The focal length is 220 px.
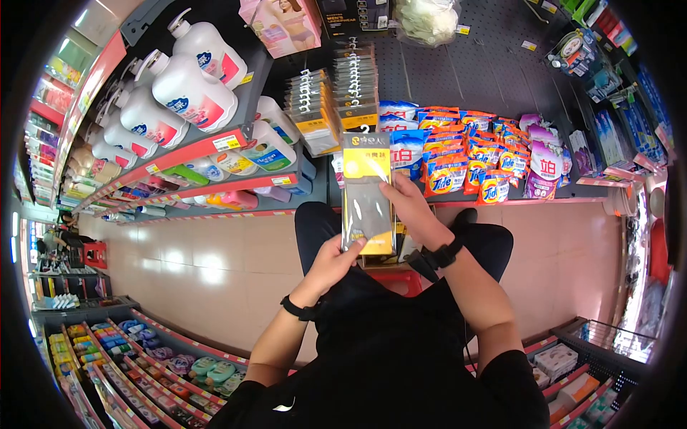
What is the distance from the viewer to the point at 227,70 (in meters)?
0.313

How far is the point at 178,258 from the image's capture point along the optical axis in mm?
1400

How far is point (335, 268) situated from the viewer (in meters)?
0.393

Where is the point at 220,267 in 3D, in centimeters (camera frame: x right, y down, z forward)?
(-96.3, 39.5, 143.5)

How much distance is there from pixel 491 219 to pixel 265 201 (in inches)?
48.66

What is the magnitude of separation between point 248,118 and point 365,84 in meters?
0.283

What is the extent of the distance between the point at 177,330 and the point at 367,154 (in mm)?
1706

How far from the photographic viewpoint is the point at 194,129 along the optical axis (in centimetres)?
36.5

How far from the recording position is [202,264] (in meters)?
1.359

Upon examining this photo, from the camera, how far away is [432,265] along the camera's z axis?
0.380 m

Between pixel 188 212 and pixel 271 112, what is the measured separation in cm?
122.7

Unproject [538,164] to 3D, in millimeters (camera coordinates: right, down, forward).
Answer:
(936, -253, 750)

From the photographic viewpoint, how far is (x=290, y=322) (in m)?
0.360

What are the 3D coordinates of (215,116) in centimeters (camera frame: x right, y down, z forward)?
(-23.7, -17.7, 31.3)

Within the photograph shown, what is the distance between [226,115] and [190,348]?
167.9 cm

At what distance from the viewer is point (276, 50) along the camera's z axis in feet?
1.218

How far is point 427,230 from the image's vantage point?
1.156ft
